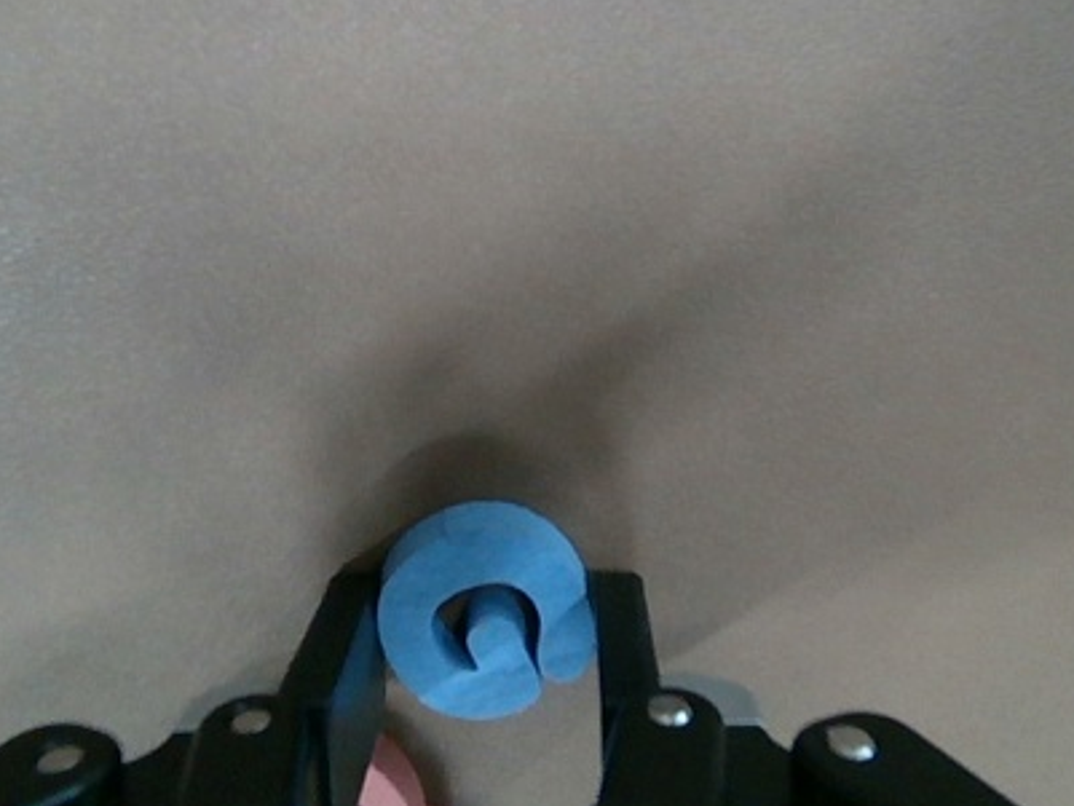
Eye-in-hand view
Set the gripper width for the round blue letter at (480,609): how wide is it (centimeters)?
3.0 centimeters.
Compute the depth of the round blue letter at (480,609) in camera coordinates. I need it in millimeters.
146 millimeters.
